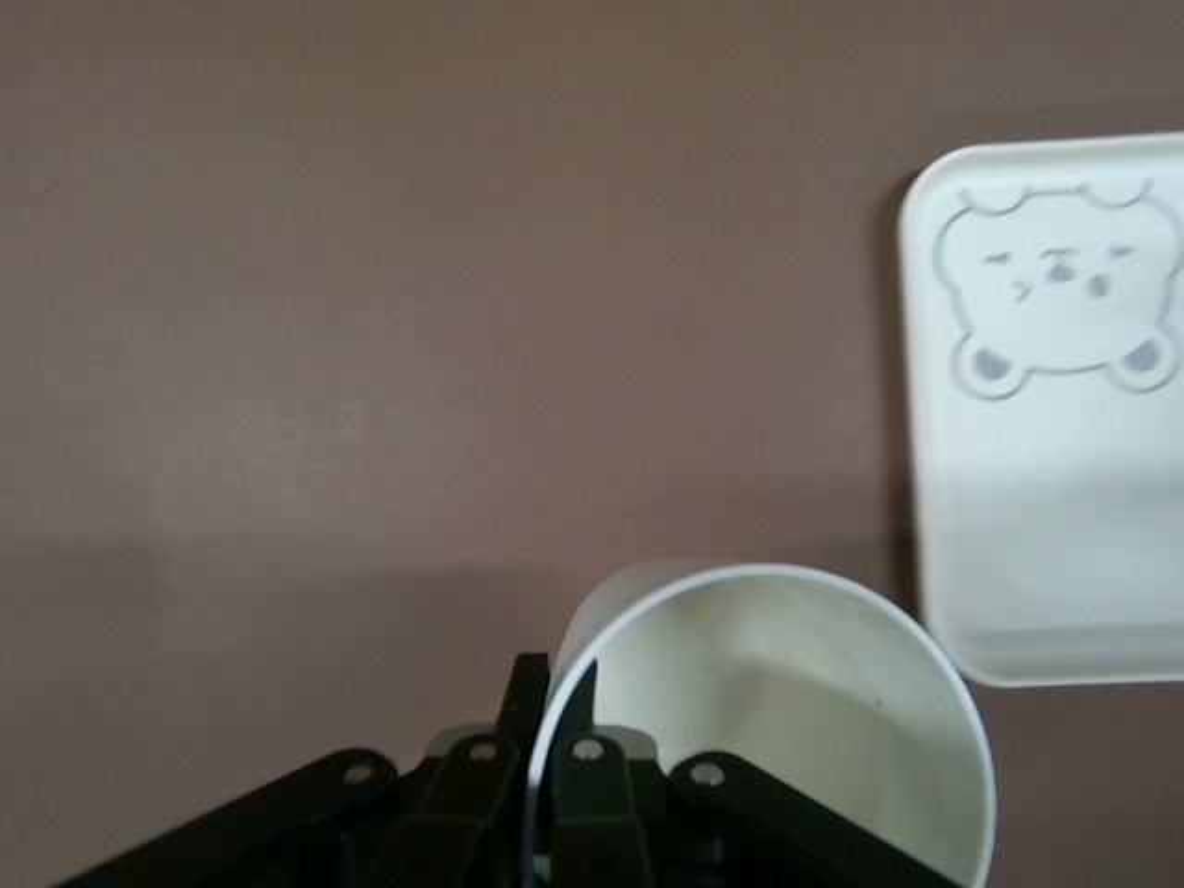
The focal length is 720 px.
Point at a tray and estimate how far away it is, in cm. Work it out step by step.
Pixel: (1042, 248)
Opposite edges: (1041, 143), (1041, 683)
Apparent span = 683 - 143 = 540 px
True span ≈ 22.2 cm
Depth = focal length · true span / apparent span = 720 · 22.2 / 540 = 29.6 cm
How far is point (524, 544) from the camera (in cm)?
31.1
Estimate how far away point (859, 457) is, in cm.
30.5
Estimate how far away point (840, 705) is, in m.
0.169
